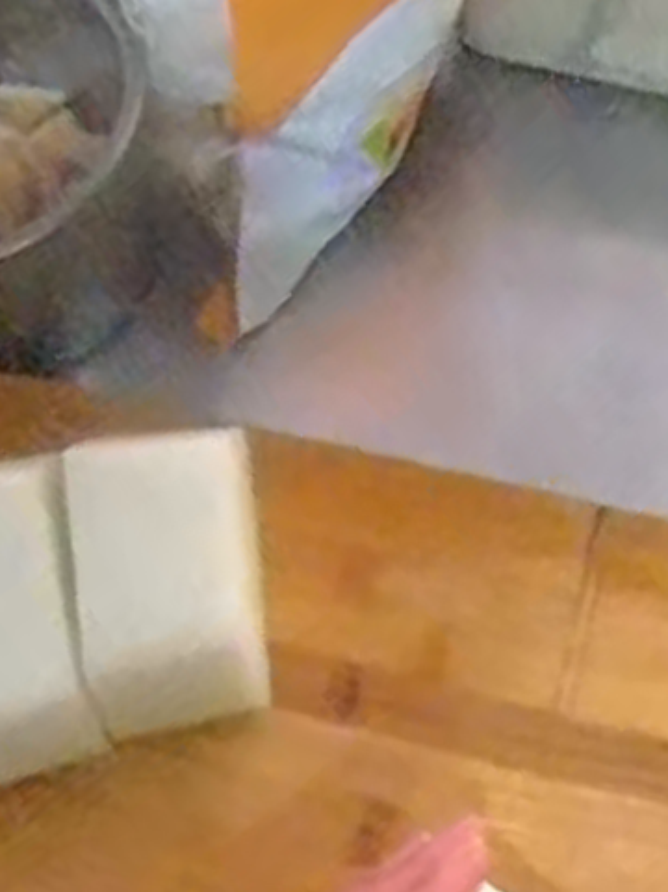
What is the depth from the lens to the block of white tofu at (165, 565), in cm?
43.2
